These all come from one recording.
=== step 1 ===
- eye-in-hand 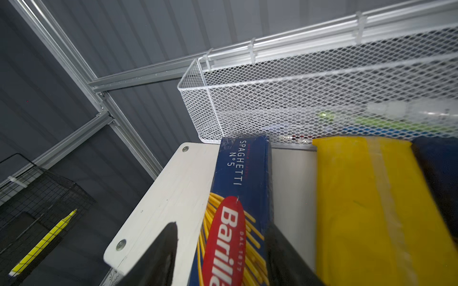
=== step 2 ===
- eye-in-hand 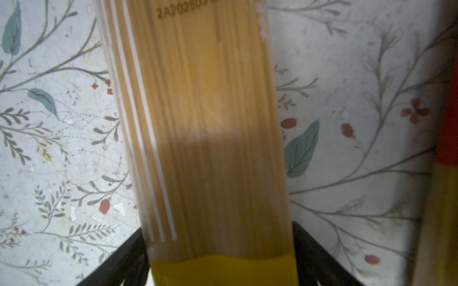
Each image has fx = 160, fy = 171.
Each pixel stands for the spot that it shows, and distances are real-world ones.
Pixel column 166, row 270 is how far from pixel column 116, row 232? 5.8 centimeters
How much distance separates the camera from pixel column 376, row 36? 8.1 centimeters
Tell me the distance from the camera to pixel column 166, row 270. 7.4 centimeters
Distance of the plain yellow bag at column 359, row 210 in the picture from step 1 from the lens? 13.0 centimeters
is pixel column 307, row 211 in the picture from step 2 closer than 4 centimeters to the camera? no
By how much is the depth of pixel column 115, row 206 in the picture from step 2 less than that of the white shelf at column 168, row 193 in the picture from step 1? 13.3 centimeters
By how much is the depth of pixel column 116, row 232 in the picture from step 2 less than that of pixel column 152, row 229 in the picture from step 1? 9.6 centimeters
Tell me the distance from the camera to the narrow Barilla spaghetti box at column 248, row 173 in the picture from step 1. 17.4 centimeters
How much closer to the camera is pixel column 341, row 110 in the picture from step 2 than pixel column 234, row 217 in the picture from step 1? 5.7 centimeters
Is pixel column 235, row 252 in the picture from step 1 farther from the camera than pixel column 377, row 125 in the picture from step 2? yes
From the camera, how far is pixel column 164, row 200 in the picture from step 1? 23.3 centimeters
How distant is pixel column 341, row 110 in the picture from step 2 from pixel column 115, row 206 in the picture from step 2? 14.9 centimeters
